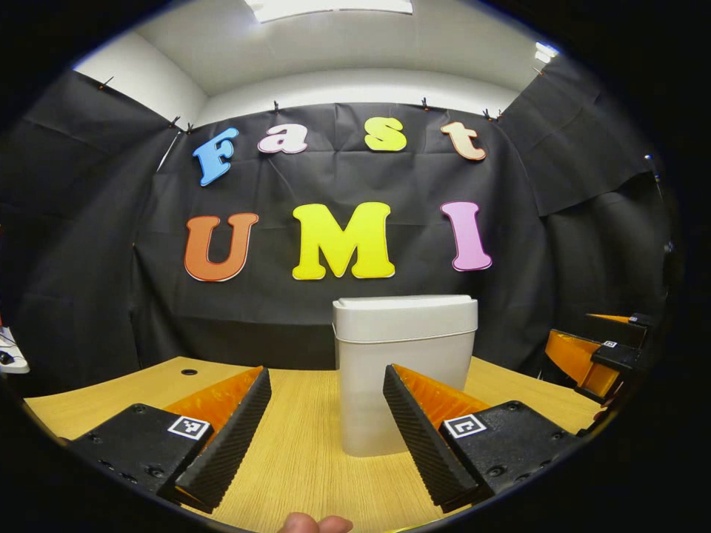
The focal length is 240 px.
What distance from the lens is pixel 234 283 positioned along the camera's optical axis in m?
0.709

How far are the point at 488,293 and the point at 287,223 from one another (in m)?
0.788

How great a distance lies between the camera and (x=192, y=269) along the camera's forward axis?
69.6 cm

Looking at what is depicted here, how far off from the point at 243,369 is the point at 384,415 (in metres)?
0.551

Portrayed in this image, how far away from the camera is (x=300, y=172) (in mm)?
845

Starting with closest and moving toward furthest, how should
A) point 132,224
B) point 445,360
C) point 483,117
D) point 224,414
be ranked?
1. point 224,414
2. point 445,360
3. point 132,224
4. point 483,117

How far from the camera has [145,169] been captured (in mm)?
669

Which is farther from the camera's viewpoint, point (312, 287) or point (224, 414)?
point (312, 287)

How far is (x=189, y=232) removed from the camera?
737 mm

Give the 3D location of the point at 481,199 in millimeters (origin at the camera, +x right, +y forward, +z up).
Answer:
(510, 822, 304)

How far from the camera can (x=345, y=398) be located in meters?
0.246

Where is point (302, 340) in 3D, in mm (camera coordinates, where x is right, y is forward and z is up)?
(-160, 682, -261)

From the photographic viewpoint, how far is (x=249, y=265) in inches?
29.10

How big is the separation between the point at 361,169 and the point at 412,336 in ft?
2.671

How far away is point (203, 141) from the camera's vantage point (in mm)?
854

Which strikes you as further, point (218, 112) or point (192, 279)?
point (218, 112)

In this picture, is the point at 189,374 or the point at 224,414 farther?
the point at 189,374

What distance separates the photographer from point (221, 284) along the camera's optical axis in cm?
70.0

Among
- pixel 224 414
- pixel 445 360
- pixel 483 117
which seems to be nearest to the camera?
pixel 224 414

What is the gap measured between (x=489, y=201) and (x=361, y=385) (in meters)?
0.901

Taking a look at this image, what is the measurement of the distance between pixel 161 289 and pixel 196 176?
585 mm

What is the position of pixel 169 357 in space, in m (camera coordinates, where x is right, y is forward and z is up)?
(-0.687, 0.622, -0.390)

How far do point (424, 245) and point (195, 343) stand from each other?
89.4cm
